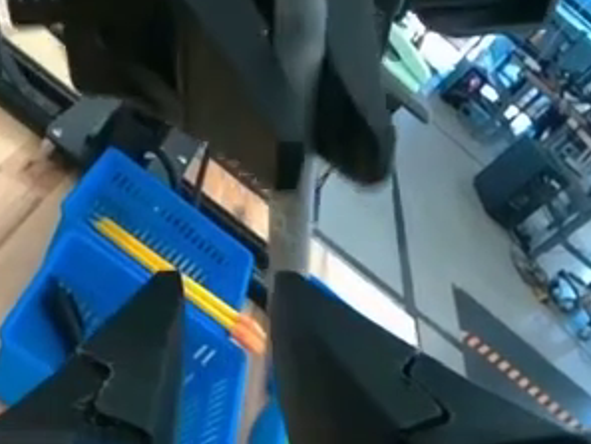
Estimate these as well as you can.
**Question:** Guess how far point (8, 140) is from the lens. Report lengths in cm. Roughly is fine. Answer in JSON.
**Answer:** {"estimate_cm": 51}

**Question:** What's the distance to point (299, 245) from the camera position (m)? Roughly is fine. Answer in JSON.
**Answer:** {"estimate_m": 0.11}

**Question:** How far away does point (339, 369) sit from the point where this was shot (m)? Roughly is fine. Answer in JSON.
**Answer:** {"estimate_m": 0.08}

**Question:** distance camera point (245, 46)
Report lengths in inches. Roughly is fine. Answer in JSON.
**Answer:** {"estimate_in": 4}

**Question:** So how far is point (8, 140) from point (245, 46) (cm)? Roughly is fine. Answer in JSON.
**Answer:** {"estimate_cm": 48}

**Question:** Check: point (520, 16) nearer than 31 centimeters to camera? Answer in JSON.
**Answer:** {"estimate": true}

